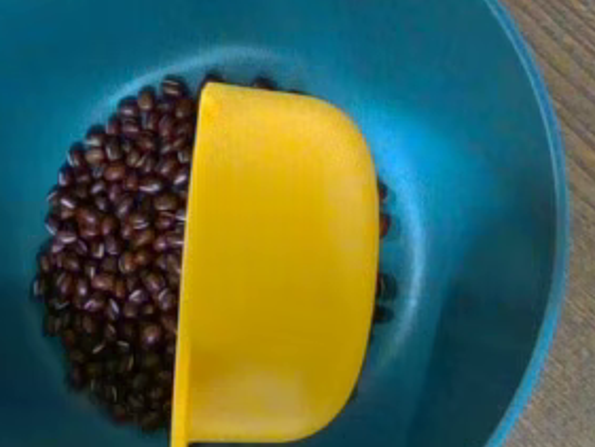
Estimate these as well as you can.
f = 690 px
The z-distance from the camera to the beans at [109, 299] is 8 in.
In this photo, of the surface at [312, 301] and the surface at [17, 164], the more distant one is the surface at [17, 164].
From the lens, the surface at [11, 244] is about 8 in away.
The picture puts the yellow scoop at [280, 278] at a depth of 4 in.
